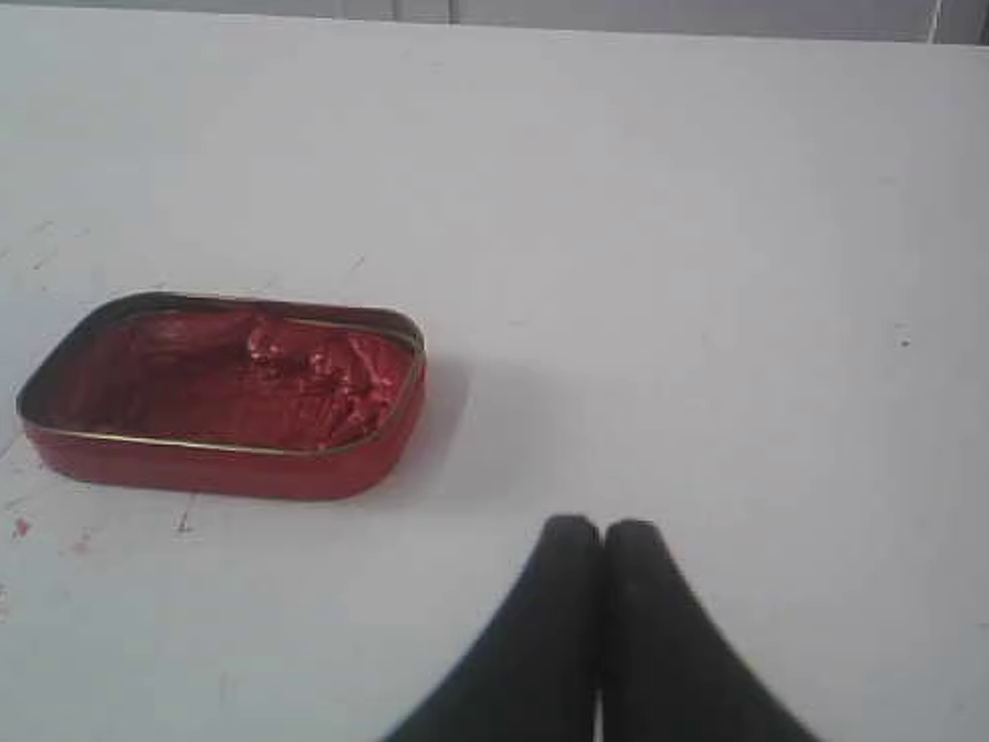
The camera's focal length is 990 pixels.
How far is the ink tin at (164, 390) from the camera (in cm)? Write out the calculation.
Actual span ≈ 13.4 cm
Opposite edges: (26, 380), (421, 411)
Apparent span = √((421 - 26)² + (411 - 380)²) = 396 px
Depth = focal length × actual span / apparent span = 990 × 13.4 / 396 = 33.5 cm
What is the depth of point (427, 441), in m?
0.360
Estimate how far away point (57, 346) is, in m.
0.357
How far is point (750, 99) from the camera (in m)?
0.590
